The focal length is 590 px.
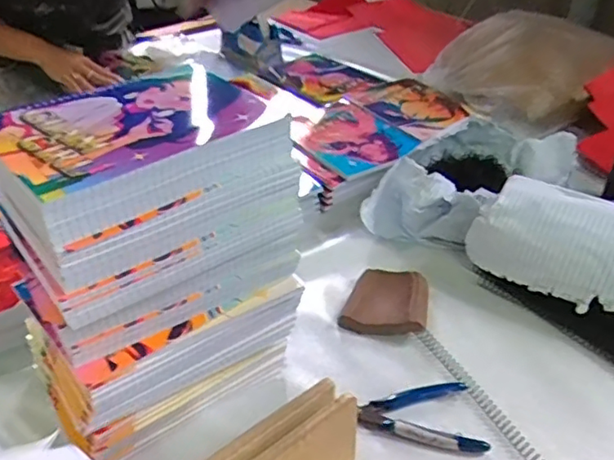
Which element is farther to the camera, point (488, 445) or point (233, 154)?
point (488, 445)

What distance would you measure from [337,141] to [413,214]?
0.639 feet

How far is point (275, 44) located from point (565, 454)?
957 millimetres

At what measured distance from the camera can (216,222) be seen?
1.438ft

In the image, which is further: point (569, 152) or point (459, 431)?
point (569, 152)

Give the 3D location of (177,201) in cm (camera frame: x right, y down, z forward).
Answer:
(-9.2, -2.0, 41.3)

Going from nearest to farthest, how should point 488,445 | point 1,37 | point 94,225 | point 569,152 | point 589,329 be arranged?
point 94,225 < point 488,445 < point 589,329 < point 569,152 < point 1,37

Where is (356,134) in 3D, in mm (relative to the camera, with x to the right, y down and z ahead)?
(75, -144, 892)

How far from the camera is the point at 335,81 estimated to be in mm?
1083

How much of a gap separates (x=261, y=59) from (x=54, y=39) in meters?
0.421

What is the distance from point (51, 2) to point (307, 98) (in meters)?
0.546

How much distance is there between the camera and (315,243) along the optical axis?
29.65 inches

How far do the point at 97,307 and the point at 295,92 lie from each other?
2.435 ft

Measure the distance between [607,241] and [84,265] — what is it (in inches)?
19.97

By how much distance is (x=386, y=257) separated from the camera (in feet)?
2.425

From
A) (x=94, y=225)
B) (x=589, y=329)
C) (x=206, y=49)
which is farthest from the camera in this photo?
(x=206, y=49)

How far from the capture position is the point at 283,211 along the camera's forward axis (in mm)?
475

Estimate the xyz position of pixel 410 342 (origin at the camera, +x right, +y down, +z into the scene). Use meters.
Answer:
(0.106, 0.116, 0.611)

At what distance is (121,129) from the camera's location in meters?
0.427

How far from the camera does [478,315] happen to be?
2.152ft

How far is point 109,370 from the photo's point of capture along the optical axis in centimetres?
42.6

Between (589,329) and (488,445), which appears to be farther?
(589,329)

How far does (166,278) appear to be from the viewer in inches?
16.70
